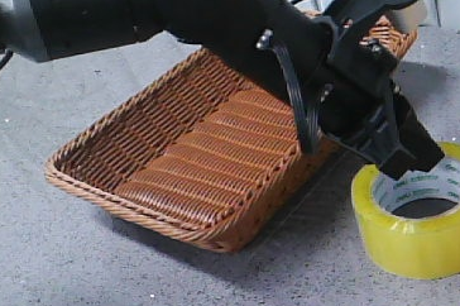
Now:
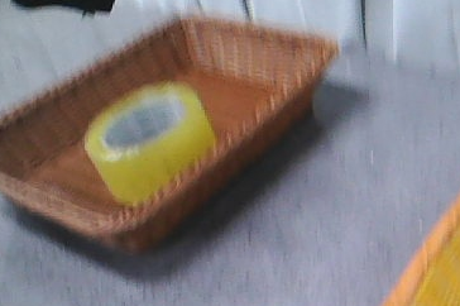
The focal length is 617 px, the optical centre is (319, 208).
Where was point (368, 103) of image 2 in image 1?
[445, 81]
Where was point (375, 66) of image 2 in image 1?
[451, 44]
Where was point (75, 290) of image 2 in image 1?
[169, 291]
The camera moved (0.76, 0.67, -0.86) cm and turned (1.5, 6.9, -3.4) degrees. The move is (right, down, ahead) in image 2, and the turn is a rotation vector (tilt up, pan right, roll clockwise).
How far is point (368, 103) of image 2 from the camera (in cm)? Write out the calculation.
Same point in image 1: (445, 81)
Lens distortion: small
With the camera's turn undone = (445, 81) rotated by (-1.5, -6.9, 3.4) degrees = (375, 105)
Shift in x = 375 - 368 = 7 px, too small to triangulate
Depth by eye ≈ 70.0 cm
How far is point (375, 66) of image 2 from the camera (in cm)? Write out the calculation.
Same point in image 1: (451, 44)
Lens distortion: small
With the camera's turn undone = (451, 44) rotated by (-1.5, -6.9, 3.4) degrees = (383, 70)
Shift in x = 383 - 375 = 8 px, too small to triangulate
Depth by eye ≈ 76.1 cm
